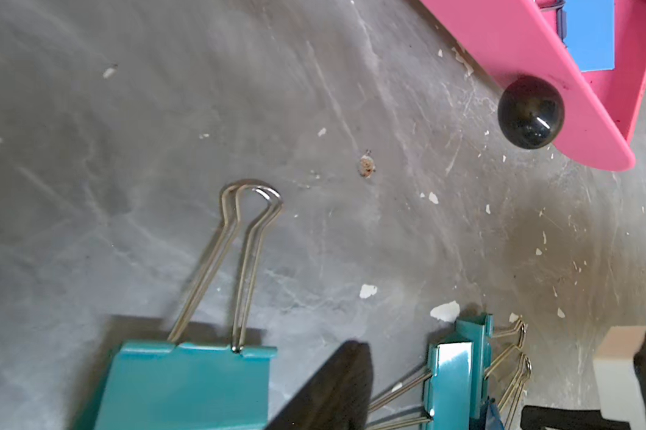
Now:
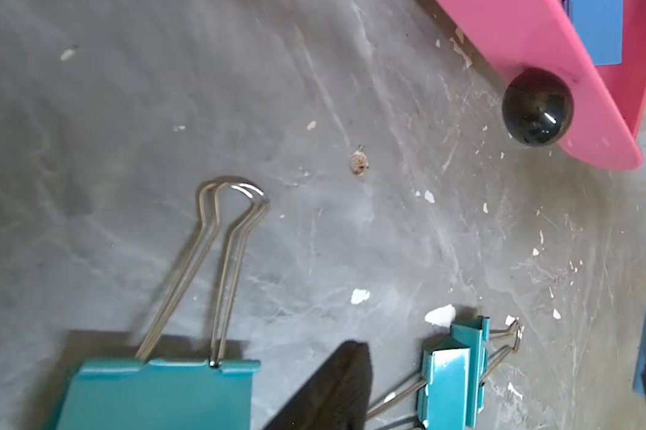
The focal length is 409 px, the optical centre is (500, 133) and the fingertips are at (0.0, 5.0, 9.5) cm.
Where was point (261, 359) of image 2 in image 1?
[278, 346]
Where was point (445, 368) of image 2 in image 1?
[450, 361]
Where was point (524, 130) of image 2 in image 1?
[518, 134]
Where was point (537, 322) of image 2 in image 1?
[541, 320]
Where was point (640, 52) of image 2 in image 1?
[633, 57]
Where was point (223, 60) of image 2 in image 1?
[242, 74]
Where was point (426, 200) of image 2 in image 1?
[430, 201]
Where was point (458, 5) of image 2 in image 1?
[453, 21]
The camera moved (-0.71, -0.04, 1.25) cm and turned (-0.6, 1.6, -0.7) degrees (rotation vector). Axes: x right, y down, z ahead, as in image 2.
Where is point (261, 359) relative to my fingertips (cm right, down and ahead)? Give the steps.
Match in image 1: (278, 346)
Lens distortion: small
Corrected for the turn = (278, 346) rotated by (0.6, -1.6, 0.7) degrees = (262, 341)
Shift in y = 341 − 359 = -18 px
Pixels from centre = 341 − 133 = 208 px
Depth = (focal length × move down − pixels from centre × move ahead) ÷ shift = (409 × (-0.04) − 208 × 1.25) ÷ (-18) = (-16.36 − 260) ÷ (-18) = -276.36 ÷ (-18) = 15.4 cm
Right of the camera ≈ -9.1 cm
Down from the camera ≈ 8.1 cm
Offset = (right, down, depth) − fingertips = (-9.1, 8.1, 15.4) − (0.0, 5.0, 9.5) = (-9.1, 3.1, 5.9) cm
Between the fingers? no
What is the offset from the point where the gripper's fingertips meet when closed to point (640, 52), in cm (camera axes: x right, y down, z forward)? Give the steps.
Match in image 1: (633, 57)
Lens distortion: small
Corrected for the turn = (633, 57) rotated by (0.6, -1.6, 0.7) degrees = (622, 55)
Shift in x = 622 − 640 = -18 px
Pixels from centre = 622 − 500 = 122 px
Depth = (focal length × move right − pixels from centre × move ahead) ÷ shift = (409 × (-0.71) − 122 × 1.25) ÷ (-18) = (-290.39 − 152.5) ÷ (-18) = -442.89 ÷ (-18) = 24.6 cm
Right of the camera ≈ 8.4 cm
Down from the camera ≈ -4.6 cm
Offset = (right, down, depth) − fingertips = (8.4, -4.6, 24.6) − (0.0, 5.0, 9.5) = (8.4, -9.6, 15.1) cm
Between the fingers? no
